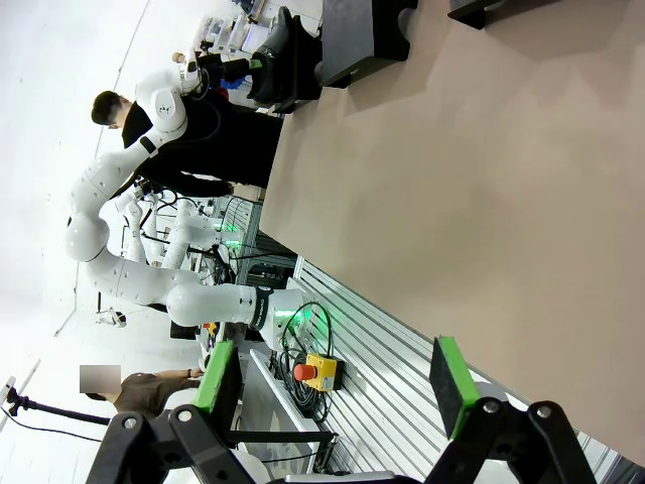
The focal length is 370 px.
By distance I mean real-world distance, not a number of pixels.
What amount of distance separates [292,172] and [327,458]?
72.6cm

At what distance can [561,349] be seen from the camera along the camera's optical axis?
243 millimetres

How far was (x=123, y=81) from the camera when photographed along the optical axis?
470.4cm

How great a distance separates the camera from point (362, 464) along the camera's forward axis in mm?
662

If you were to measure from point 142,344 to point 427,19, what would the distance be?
492.3cm

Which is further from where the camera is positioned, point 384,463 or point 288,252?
point 288,252

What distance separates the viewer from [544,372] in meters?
0.252

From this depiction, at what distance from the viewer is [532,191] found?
0.978ft

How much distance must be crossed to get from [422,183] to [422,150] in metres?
0.047

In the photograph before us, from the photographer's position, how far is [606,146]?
0.227 meters

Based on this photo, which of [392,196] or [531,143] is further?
[392,196]

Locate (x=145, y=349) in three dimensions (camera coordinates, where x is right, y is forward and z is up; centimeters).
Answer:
(-231.6, 426.3, -129.9)

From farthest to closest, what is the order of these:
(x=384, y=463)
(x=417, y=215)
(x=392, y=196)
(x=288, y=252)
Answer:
1. (x=288, y=252)
2. (x=384, y=463)
3. (x=392, y=196)
4. (x=417, y=215)

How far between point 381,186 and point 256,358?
2.943 feet

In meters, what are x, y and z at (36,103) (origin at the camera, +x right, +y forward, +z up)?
(-4.477, 4.106, 2.284)

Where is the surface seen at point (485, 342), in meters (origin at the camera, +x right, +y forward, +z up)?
(0.155, 0.320, -0.089)

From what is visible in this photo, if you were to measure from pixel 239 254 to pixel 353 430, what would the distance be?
1507mm

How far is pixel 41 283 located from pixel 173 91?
5.427m

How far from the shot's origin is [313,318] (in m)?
0.997

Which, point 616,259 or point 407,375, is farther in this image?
point 407,375

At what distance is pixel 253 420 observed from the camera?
114.7 cm

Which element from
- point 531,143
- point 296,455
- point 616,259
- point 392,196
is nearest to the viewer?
point 616,259

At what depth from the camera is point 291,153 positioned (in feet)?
3.314
